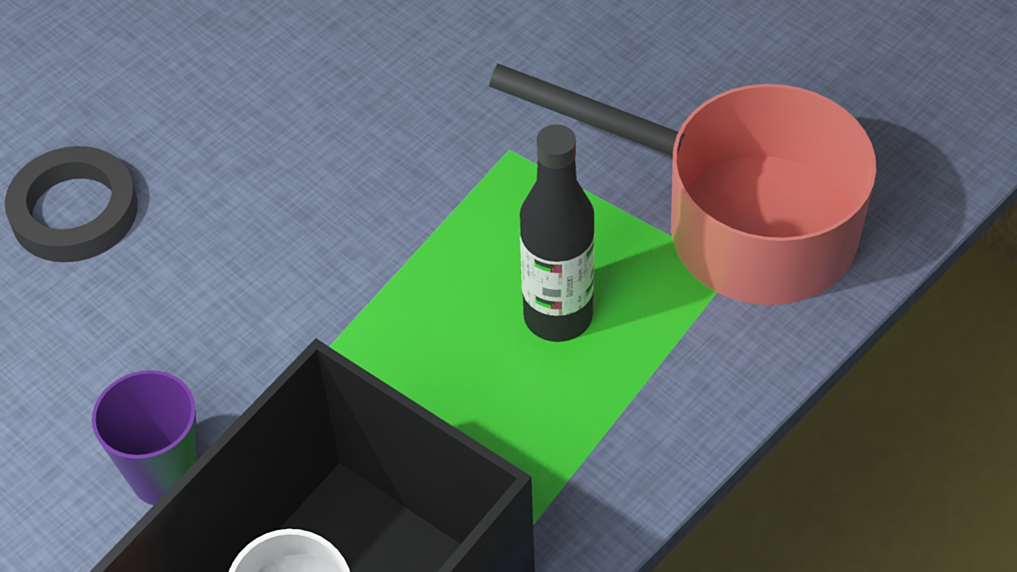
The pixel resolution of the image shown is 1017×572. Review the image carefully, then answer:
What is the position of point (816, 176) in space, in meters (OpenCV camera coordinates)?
(0.277, -0.099, 1.681)

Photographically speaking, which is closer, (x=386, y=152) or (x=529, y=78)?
(x=529, y=78)

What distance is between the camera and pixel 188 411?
1.476 meters

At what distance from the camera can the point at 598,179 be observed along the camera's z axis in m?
1.691

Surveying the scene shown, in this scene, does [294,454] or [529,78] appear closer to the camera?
[294,454]

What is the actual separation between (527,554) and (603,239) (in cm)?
35.5

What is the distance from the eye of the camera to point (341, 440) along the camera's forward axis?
4.871 ft

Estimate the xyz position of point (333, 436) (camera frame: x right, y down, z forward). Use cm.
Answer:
(-13.9, 12.0, 148.8)

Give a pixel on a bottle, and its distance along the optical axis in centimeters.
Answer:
(557,242), 147.6 centimeters

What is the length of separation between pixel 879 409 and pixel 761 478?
0.578 ft

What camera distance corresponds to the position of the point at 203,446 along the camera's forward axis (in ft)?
5.050

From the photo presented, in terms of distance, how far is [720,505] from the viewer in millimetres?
2198

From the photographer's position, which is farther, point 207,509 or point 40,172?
point 40,172

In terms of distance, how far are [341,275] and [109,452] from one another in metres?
0.293

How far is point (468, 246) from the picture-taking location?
5.415 feet

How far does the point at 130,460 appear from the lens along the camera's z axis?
142.7cm

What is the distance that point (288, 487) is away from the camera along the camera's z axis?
146.5 cm

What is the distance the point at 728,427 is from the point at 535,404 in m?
0.160
